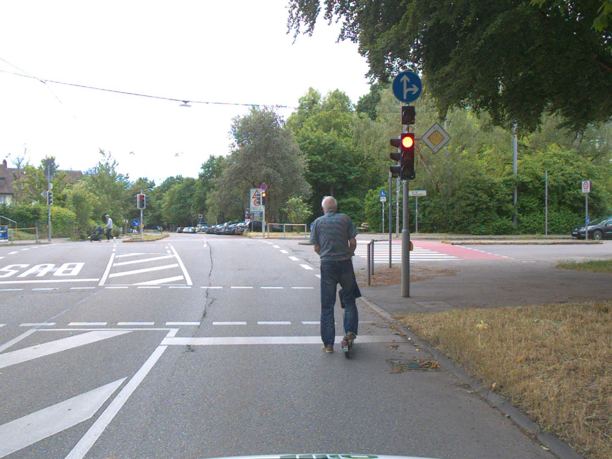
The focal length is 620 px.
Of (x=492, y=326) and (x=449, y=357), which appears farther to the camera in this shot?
(x=492, y=326)

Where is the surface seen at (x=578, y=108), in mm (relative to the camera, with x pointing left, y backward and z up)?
(-7814, -17804, 3295)

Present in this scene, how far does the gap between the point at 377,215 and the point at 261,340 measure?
4035 centimetres

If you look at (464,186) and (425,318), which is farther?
(464,186)

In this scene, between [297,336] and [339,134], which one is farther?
[339,134]

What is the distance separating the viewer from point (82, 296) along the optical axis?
40.3ft

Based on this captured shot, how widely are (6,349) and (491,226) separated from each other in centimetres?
3903

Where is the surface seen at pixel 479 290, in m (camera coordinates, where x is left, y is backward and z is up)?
(-3.62, -12.95, -1.21)

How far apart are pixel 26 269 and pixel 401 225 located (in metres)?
30.0

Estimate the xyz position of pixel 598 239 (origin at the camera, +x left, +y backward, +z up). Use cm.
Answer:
(-1541, -3276, -48)

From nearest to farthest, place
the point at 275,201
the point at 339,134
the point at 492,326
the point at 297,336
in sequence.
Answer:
the point at 492,326 < the point at 297,336 < the point at 275,201 < the point at 339,134

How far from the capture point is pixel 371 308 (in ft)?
36.3

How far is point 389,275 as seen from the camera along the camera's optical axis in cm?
1710

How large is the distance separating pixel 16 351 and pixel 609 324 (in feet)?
22.4

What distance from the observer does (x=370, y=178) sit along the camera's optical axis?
65534 millimetres

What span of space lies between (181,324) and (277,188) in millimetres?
41826

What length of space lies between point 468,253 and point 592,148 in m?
27.5

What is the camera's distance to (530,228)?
43.1 m

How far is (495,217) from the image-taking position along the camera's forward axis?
42.9 m

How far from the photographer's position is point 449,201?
44.2 meters

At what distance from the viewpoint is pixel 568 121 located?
18452mm

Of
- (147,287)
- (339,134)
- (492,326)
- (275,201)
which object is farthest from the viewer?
(339,134)

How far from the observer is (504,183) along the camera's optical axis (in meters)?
43.1
